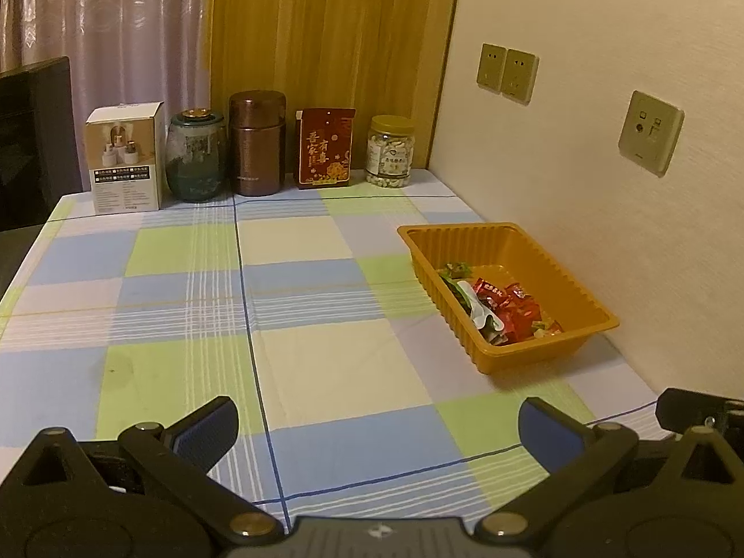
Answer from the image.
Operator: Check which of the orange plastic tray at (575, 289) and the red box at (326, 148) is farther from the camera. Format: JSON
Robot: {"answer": "red box"}
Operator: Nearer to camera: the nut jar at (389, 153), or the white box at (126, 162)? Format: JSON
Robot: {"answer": "white box"}
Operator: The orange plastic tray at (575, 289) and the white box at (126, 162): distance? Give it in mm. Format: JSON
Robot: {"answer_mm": 760}
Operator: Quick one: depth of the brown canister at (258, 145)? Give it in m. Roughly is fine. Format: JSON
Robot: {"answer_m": 0.76}
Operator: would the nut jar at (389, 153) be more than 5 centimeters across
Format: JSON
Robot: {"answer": true}
